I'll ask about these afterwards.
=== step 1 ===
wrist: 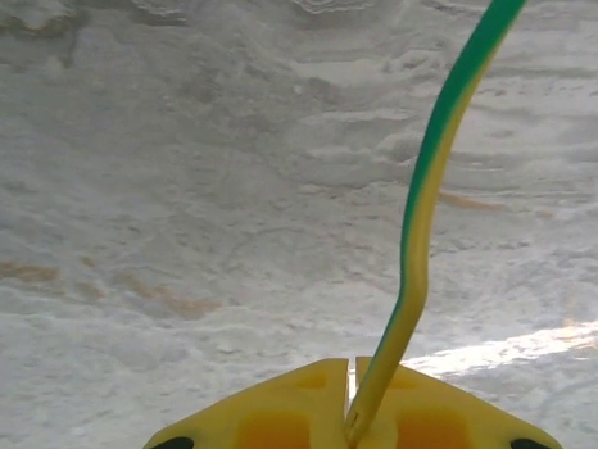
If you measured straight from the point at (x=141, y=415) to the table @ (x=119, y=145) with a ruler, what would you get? 90 mm.
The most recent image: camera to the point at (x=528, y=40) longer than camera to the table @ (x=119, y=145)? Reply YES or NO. NO.
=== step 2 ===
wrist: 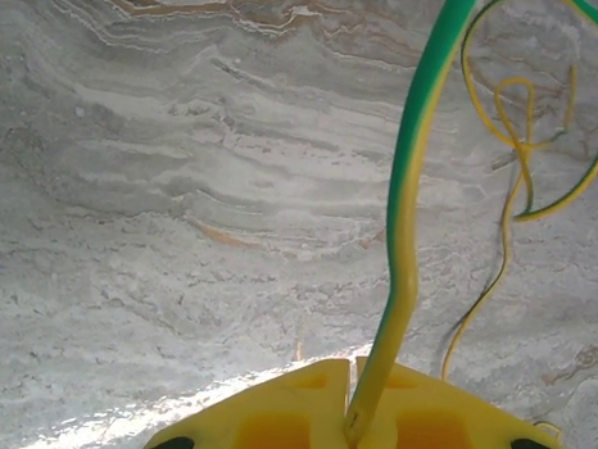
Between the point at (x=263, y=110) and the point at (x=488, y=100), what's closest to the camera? The point at (x=263, y=110).
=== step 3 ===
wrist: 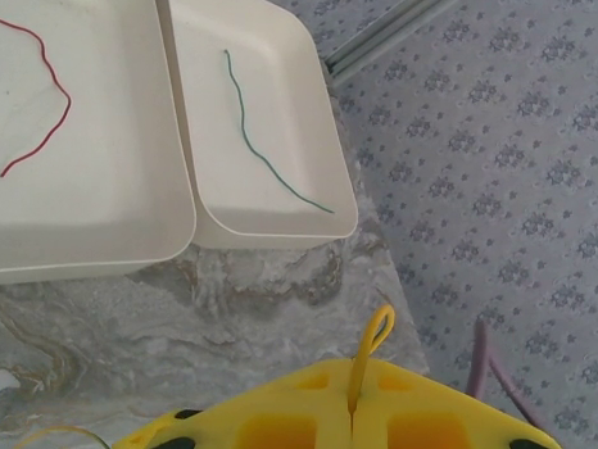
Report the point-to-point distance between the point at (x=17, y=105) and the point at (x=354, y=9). 549 mm.
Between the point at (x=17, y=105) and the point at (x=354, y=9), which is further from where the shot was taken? The point at (x=354, y=9).
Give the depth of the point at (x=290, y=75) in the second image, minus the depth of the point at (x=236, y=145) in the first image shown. 24 mm.
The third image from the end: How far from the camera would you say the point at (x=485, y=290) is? 153 mm.
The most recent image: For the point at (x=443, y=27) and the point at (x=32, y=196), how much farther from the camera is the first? 346 mm.
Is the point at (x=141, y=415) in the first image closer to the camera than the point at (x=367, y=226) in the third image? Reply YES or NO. YES.
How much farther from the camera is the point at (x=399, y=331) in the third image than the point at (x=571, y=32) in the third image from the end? 655 mm.
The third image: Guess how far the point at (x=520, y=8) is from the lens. 736 mm.
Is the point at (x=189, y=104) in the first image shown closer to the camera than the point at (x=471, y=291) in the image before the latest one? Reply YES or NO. YES.
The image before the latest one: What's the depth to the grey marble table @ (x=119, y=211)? 165 mm.
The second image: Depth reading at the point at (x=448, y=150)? 211 mm.
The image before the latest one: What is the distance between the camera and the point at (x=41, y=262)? 159 mm.
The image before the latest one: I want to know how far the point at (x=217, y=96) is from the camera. 173 mm.
